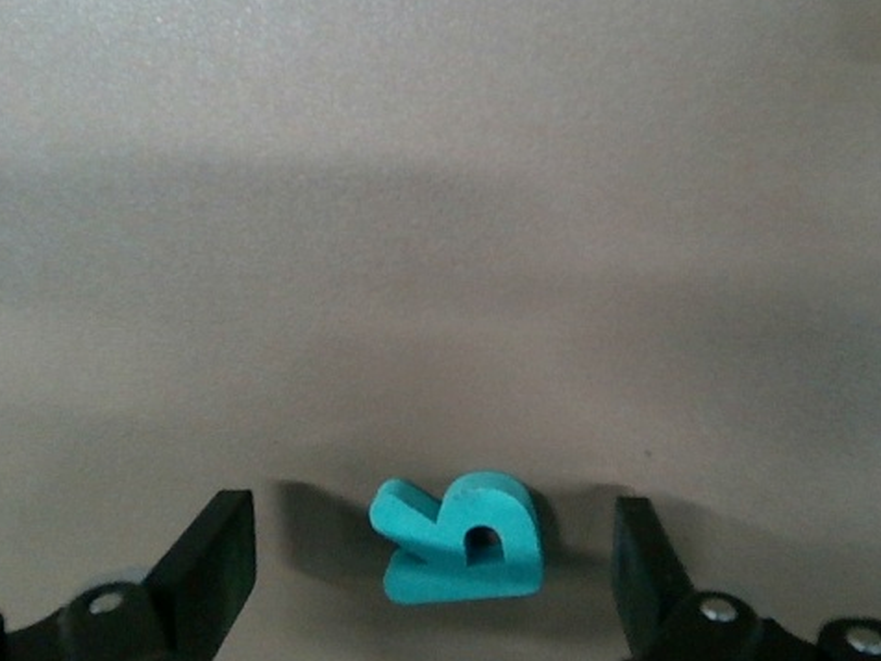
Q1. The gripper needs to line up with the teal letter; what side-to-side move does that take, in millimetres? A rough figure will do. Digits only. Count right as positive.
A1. 7

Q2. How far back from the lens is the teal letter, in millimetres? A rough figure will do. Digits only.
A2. 147

